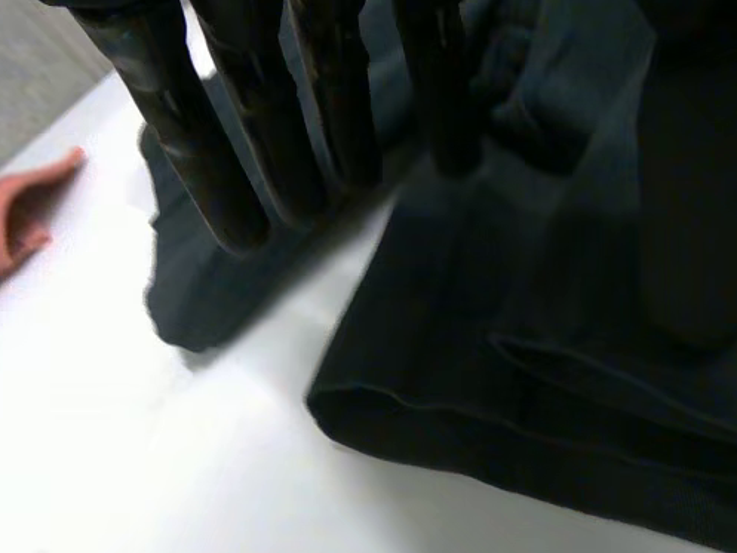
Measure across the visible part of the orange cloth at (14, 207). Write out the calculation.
True size ≈ 5.6 cm
Edge pixels: (2, 176), (33, 253)
Apparent size = √((33 - 2)² + (253 - 176)²) = 83 px
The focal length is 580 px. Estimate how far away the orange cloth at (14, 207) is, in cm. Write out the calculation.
Depth = focal length × true size / apparent size = 580 × 5.6 / 83 = 39.1 cm
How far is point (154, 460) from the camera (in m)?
0.208
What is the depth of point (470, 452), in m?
0.160
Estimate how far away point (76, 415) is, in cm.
24.6
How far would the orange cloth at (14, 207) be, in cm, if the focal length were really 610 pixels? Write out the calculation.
Depth = focal length × true size / apparent size = 610 × 5.6 / 83 = 41.2 cm
